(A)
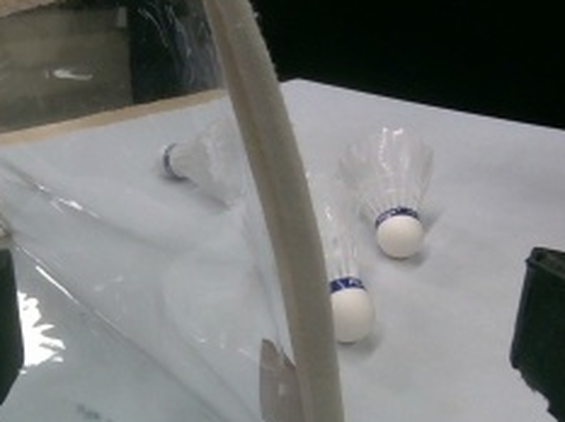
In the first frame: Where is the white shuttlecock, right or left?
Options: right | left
right
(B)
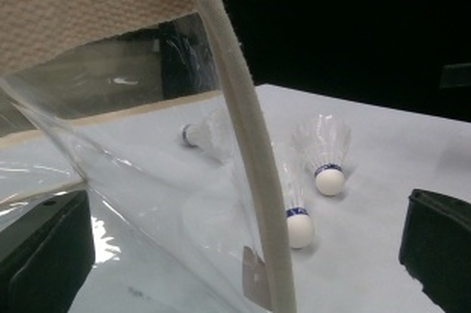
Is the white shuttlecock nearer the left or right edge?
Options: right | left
right
